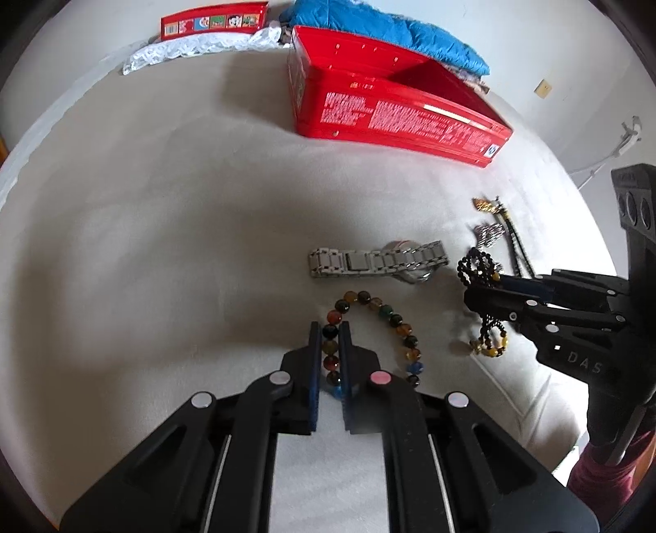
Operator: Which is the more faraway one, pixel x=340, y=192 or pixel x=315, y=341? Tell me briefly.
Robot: Of pixel x=340, y=192 and pixel x=315, y=341, the more remote from the camera is pixel x=340, y=192.
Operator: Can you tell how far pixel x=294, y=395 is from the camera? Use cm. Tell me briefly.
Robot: From the viewpoint of this photo, pixel x=294, y=395 is 7.5 cm away.
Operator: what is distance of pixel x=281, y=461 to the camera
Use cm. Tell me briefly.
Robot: Along the camera's viewing axis, pixel x=281, y=461 is 9.7 cm out.
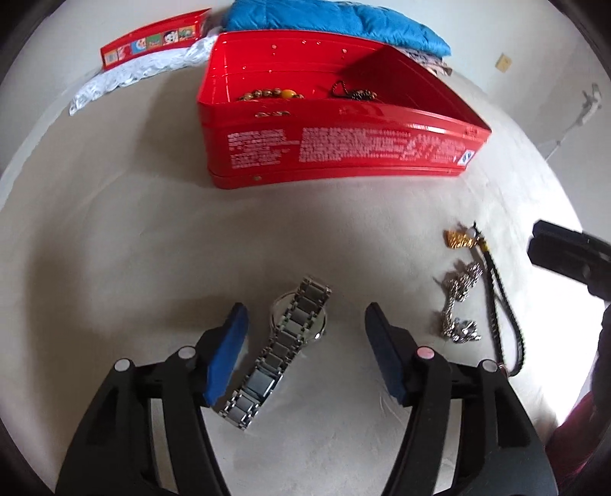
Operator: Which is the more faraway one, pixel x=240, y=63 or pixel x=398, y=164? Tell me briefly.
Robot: Of pixel x=240, y=63 and pixel x=398, y=164, the more remote from the camera is pixel x=240, y=63.
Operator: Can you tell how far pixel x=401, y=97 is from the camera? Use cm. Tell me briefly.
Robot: From the viewpoint of this photo, pixel x=401, y=97 is 26.0 cm away.
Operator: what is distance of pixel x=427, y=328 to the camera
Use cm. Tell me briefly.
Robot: Along the camera's viewing axis, pixel x=427, y=328 is 13.1 cm out.
